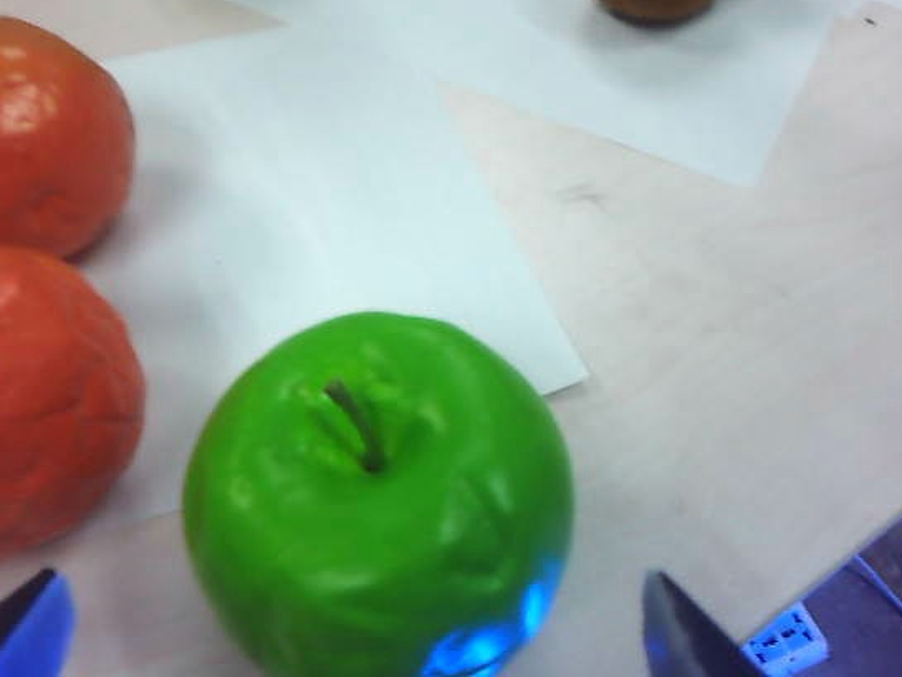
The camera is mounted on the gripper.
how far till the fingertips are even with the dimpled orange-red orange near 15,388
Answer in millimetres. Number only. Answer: 59
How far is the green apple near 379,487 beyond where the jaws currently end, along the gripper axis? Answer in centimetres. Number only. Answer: 3.7
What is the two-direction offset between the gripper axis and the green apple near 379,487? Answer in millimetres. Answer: right: 1; down: 20
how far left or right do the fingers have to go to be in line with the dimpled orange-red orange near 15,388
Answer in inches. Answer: left: 2.9
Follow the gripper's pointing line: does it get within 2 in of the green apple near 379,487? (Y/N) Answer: Y
